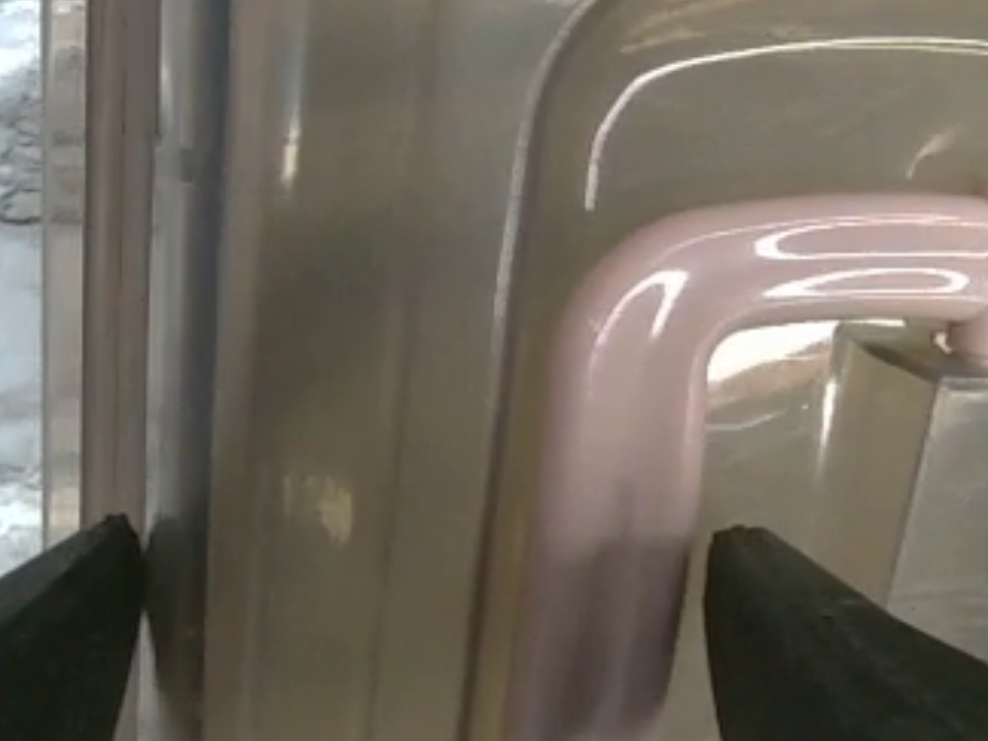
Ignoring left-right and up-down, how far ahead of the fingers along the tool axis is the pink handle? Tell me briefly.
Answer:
Roughly 2cm.
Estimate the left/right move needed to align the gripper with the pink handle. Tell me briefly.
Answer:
Roughly 6cm right.
